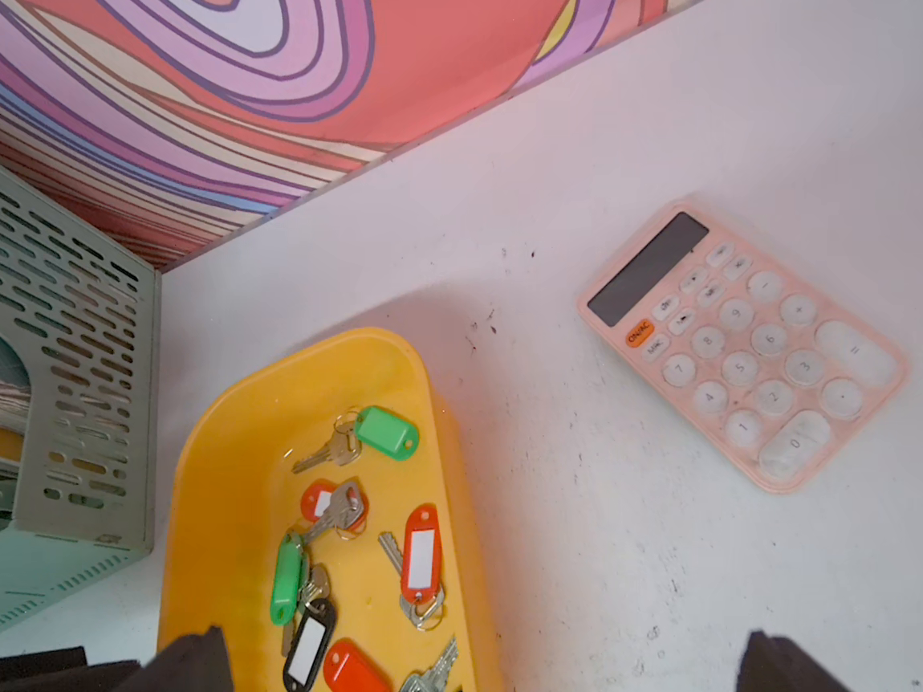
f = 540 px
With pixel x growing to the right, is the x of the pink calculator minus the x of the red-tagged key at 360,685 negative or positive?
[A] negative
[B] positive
[B]
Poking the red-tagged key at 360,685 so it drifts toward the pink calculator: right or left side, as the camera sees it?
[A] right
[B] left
[B]
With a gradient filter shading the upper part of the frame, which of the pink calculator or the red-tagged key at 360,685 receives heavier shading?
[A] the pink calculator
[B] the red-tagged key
[A]
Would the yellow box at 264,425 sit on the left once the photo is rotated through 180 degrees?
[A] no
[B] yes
[A]
